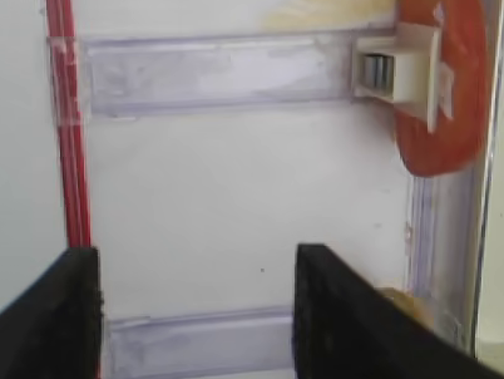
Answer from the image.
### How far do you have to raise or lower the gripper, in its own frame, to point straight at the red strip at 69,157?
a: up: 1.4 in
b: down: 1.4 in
b

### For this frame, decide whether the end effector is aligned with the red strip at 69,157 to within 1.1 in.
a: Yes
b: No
b

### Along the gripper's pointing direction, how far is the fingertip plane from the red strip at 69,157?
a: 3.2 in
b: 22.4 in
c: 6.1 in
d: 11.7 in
c

